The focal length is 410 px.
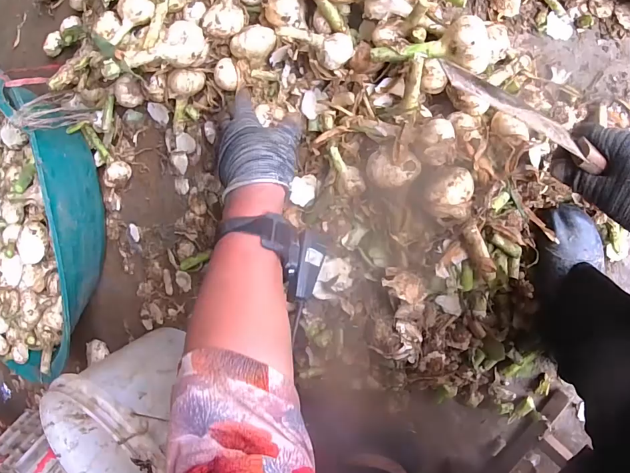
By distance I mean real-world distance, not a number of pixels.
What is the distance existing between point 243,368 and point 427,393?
0.39 m

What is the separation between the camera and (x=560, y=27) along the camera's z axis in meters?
0.40

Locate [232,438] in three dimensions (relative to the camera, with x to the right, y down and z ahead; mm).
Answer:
(-62, 134, 253)

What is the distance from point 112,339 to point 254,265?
0.58m

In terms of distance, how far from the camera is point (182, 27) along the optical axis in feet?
1.42

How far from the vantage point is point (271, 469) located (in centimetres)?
24.0

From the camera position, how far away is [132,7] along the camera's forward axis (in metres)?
0.43

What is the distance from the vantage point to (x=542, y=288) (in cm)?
46.1

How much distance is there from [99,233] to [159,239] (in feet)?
0.37

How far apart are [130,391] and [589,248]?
61.9 centimetres

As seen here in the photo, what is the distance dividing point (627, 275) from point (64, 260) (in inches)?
30.73

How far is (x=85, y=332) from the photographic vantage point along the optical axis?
2.525ft

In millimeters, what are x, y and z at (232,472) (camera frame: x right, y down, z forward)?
(-59, 144, 224)

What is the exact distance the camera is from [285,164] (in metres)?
0.39

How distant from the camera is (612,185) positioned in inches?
10.26

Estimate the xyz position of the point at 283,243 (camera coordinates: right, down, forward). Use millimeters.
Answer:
(-28, 5, 358)

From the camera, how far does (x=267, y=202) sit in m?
0.37
